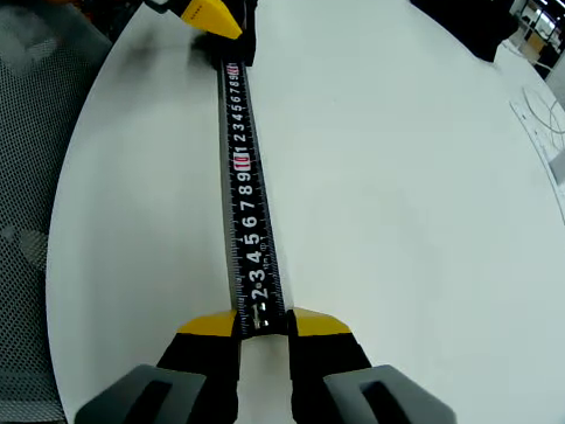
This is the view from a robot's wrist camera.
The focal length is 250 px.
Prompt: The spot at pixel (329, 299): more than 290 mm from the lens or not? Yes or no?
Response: no

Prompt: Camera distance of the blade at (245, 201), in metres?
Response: around 0.138 m

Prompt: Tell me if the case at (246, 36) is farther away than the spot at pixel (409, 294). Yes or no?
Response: yes

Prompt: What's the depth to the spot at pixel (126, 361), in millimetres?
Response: around 109 mm

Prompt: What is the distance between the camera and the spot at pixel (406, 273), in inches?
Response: around 5.7 in

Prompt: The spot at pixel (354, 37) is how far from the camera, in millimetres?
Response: around 241 mm

